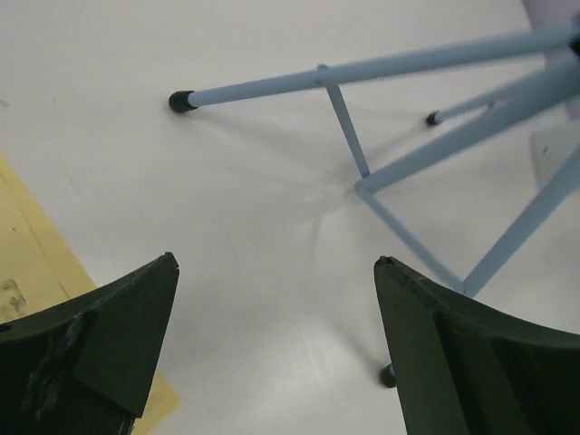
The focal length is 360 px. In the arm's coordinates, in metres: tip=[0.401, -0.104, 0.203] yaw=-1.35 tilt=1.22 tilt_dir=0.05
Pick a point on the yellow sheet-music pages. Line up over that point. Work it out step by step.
Yellow sheet-music pages: pixel (27, 263)
Spot straight below the gripper: (196, 302)
Error right in the picture ≈ -0.128 m
Error up in the picture ≈ 0.024 m
Picture right, in the arm's axes = (cos(yaw), sin(yaw)) = (cos(-1.35), sin(-1.35)) = (0.219, -0.976)
Picture up, in the arm's axes = (-sin(yaw), cos(yaw)) = (0.976, 0.219)
Move = error right × picture right + error up × picture up = -0.128 × (0.219, -0.976) + 0.024 × (0.976, 0.219) = (-0.005, 0.130) m
Goal = tip + move = (0.401, -0.104) + (-0.005, 0.130) = (0.396, 0.026) m
Length of the move = √((-0.005)² + 0.130²) = 0.130 m
Lined up to begin with (within 0.02 m)? 0.130 ≥ 0.02, so no
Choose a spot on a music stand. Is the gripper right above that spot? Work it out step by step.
Music stand: pixel (362, 68)
Spot straight below the gripper: (196, 302)
Error right in the picture ≈ 0.059 m
Error up in the picture ≈ 0.128 m
Picture right, in the arm's axes = (cos(yaw), sin(yaw)) = (cos(-1.35), sin(-1.35)) = (0.219, -0.976)
Picture up, in the arm's axes = (-sin(yaw), cos(yaw)) = (0.976, 0.219)
Move = error right × picture right + error up × picture up = 0.059 × (0.219, -0.976) + 0.128 × (0.976, 0.219) = (0.138, -0.030) m
Goal = tip + move = (0.401, -0.104) + (0.138, -0.030) = (0.539, -0.134) m
Length of the move = √(0.138² + (-0.030)²) = 0.141 m
Lined up (within 0.02 m)? 0.141 ≥ 0.02, so no
